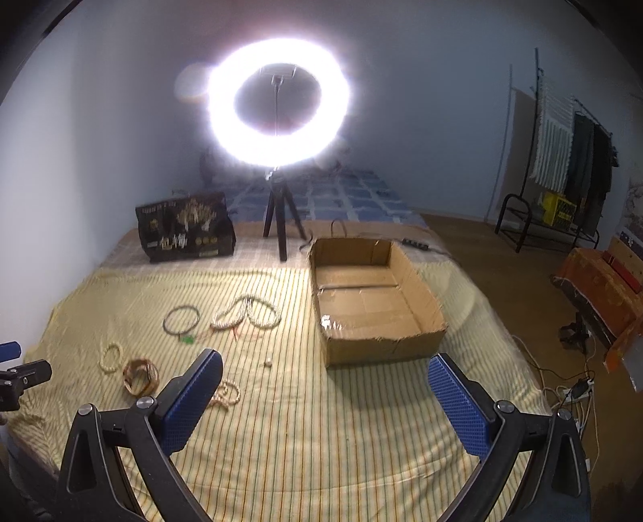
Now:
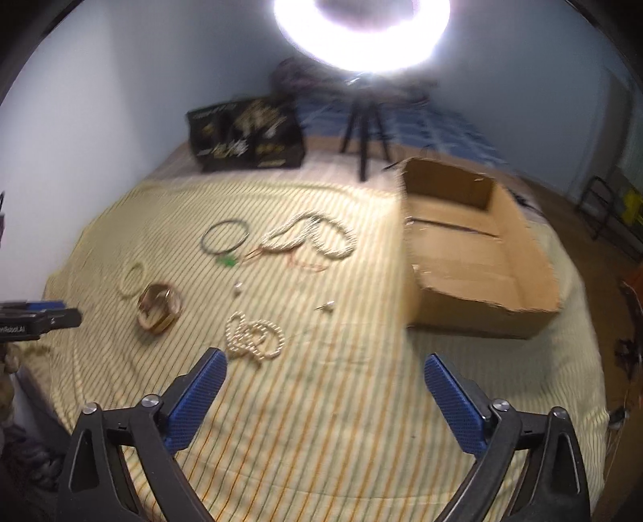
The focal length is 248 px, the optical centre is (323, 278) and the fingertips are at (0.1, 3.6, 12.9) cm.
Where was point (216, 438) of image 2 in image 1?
[206, 466]
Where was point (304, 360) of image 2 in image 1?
[257, 401]
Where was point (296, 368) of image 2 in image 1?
[252, 407]
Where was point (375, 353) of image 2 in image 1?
[306, 389]
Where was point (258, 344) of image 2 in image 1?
[223, 395]
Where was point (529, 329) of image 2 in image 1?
[424, 349]
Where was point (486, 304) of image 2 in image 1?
[375, 339]
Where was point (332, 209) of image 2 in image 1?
[261, 290]
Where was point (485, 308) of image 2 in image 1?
[376, 343]
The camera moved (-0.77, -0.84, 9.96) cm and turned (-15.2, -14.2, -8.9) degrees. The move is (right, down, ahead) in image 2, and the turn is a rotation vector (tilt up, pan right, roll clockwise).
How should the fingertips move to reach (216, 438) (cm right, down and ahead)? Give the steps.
Same point in image 1: (206, 466)
Lens distortion: too large to triangulate
Estimated depth ~ 16.3 cm
Right of the camera ~ -9.0 cm
Down from the camera ~ 13.5 cm
Offset = (right, down, depth) - fingertips = (-9.0, 13.5, 16.3) - (0.1, 3.6, 12.9) = (-9.1, 9.9, 3.4) cm
Would the fingertips close on that exact spot? no
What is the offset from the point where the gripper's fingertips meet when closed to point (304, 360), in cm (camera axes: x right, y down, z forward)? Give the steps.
Same point in image 1: (257, 401)
Lens distortion: too large to triangulate
Estimated depth ~ 21.0 cm
Right of the camera ~ -1.6 cm
Down from the camera ~ 7.2 cm
Offset = (right, down, depth) - fingertips = (-1.6, 7.2, 21.0) - (0.1, 3.6, 12.9) = (-1.7, 3.6, 8.1) cm
Would the fingertips close on that exact spot? no
